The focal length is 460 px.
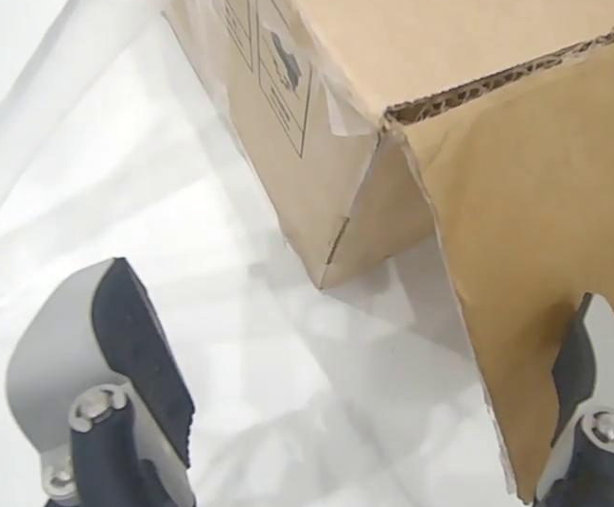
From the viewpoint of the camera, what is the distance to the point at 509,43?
0.114 metres

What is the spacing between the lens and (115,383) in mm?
82

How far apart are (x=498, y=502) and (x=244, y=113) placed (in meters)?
0.236

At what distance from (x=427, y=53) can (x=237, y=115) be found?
0.444 ft

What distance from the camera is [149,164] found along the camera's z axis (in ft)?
0.890

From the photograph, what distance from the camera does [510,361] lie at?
110 mm

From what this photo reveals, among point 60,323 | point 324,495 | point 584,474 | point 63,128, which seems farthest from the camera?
point 63,128

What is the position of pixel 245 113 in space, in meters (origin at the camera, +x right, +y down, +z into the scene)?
(-0.028, -0.064, 0.212)

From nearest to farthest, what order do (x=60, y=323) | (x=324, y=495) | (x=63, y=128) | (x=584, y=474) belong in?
(x=584, y=474), (x=60, y=323), (x=324, y=495), (x=63, y=128)

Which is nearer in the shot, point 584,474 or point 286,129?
point 584,474

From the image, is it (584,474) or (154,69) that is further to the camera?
(154,69)

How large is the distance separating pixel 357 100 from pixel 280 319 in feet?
0.522

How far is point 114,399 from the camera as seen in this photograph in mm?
78

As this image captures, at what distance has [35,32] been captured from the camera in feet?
0.963

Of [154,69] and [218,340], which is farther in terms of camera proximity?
[154,69]

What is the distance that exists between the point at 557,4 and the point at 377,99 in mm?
64

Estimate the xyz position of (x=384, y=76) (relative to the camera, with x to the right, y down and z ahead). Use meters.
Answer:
(0.019, -0.043, 0.109)

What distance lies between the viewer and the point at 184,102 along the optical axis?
0.936ft

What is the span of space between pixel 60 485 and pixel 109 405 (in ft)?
0.057

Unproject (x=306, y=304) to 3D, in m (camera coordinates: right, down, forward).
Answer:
(0.000, 0.028, 0.250)

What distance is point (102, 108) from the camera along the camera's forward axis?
281mm

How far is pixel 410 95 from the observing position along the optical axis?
10.7cm

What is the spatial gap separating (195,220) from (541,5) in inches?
7.75
